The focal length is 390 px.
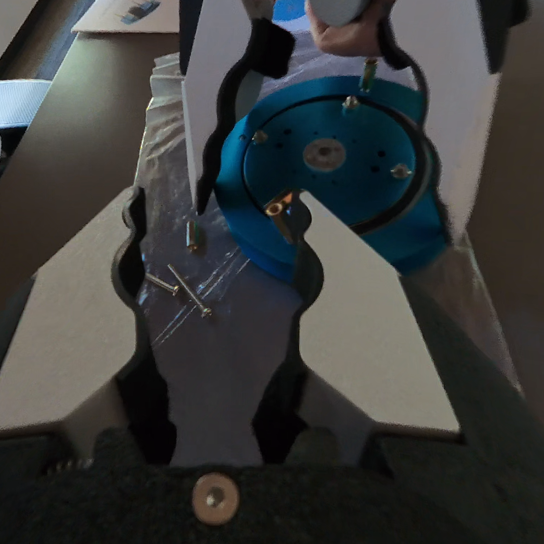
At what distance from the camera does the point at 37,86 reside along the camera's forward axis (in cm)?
47.4

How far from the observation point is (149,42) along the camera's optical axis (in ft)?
0.970

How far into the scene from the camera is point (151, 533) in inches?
1.91

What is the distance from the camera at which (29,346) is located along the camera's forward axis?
7.1 cm

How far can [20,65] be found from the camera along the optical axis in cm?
157.9

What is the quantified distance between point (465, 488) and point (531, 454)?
13mm

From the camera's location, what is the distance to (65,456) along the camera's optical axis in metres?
0.063

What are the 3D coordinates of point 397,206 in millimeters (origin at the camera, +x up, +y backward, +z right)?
(31, -175, 53)

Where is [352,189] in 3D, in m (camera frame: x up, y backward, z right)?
(0.040, -0.181, 0.035)

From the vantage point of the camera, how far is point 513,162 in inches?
8.12

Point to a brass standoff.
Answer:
(281,212)

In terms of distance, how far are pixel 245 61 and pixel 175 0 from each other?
24.3 centimetres

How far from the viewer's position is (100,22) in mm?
317
